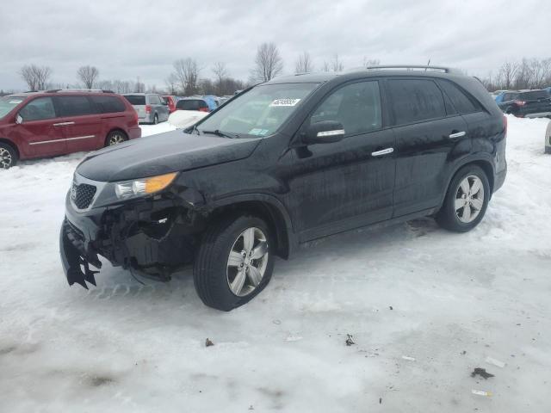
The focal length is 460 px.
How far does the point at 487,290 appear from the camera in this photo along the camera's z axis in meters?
3.74

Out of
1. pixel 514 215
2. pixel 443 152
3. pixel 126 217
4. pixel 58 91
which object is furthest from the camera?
pixel 58 91

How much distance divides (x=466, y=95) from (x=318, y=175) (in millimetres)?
2324

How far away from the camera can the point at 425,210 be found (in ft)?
15.0

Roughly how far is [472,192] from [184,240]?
130 inches

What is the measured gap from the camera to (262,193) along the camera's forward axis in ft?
10.9

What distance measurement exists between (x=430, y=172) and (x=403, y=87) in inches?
33.9

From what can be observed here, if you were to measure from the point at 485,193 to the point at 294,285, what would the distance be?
2612 mm

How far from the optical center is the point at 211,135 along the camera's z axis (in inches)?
154

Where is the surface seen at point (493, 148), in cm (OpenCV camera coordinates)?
(238, -63, 500)

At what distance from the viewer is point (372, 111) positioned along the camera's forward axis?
4.12 metres

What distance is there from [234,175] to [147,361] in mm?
1335

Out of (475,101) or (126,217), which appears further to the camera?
(475,101)

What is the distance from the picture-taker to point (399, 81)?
4.38m

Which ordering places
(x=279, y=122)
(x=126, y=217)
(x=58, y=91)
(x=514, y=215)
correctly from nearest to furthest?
(x=126, y=217), (x=279, y=122), (x=514, y=215), (x=58, y=91)

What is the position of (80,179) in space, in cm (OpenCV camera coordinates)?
(-145, -20, 341)

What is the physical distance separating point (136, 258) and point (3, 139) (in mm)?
8007

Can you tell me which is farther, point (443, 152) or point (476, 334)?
point (443, 152)

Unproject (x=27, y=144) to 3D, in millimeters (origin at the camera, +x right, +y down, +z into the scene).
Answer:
(-5210, -1291, 9617)

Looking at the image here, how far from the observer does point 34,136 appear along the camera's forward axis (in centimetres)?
972

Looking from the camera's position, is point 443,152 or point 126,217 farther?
point 443,152

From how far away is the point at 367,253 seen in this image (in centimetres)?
450

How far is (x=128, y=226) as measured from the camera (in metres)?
2.97
